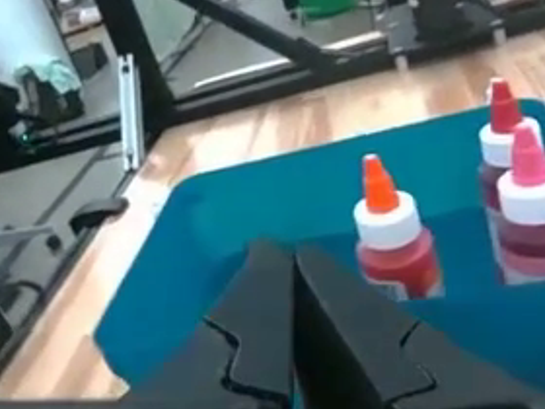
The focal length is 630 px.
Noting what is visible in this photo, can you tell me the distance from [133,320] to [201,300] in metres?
0.092

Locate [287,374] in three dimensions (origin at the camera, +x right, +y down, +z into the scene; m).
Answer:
(0.001, 0.017, 0.065)

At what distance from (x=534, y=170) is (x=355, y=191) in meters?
0.194

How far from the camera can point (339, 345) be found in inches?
2.96

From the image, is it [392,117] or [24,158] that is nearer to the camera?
[392,117]

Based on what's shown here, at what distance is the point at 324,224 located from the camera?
0.466 metres

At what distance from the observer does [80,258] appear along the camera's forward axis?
1.867ft

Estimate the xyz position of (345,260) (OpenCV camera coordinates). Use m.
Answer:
(0.049, 0.037, 0.438)

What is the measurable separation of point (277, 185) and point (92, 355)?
0.174 meters

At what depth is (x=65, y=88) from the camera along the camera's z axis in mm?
4200

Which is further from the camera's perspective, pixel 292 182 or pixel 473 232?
pixel 292 182

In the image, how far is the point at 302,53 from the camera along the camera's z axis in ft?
2.506

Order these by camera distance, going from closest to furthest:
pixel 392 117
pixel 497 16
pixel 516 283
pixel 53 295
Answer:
1. pixel 516 283
2. pixel 53 295
3. pixel 392 117
4. pixel 497 16

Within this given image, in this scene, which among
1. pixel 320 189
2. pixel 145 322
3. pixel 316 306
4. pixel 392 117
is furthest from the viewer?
pixel 392 117

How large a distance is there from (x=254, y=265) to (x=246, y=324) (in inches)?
0.84

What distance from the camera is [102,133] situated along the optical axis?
2.746 feet

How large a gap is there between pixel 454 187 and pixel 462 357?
1.262 ft

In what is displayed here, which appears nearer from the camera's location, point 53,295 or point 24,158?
point 53,295

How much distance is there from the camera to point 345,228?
46.4 centimetres

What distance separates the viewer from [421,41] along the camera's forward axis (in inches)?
28.43

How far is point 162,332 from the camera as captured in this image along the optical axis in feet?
1.276

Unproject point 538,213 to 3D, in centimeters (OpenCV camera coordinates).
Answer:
(10.6, 0.3, 26.3)

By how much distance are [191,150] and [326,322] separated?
65.2 centimetres
